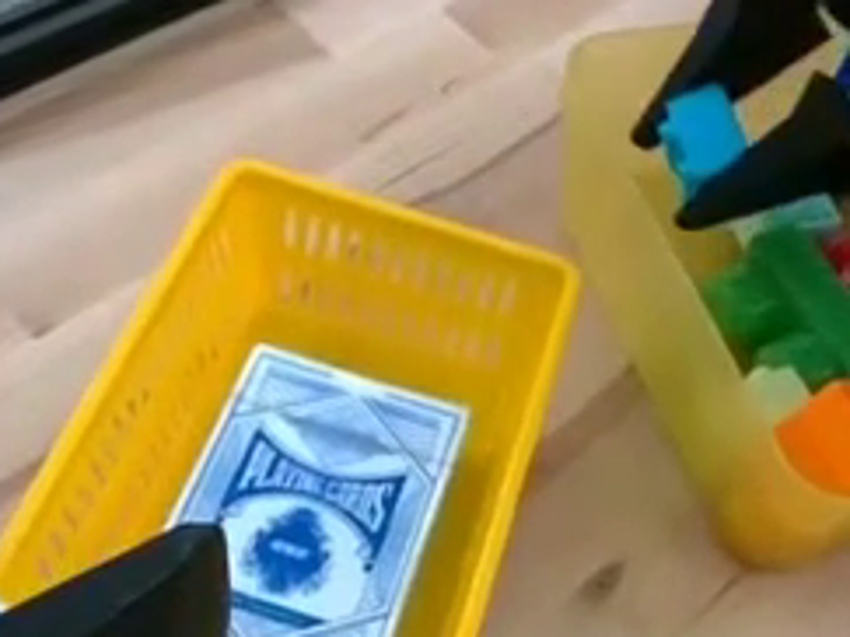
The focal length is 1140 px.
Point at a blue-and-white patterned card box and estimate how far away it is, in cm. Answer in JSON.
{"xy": [330, 456], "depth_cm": 31.1}
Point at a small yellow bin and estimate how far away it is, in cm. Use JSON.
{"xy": [323, 271], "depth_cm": 36.0}
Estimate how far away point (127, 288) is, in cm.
37.7
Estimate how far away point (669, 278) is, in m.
0.341
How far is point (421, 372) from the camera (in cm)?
37.3
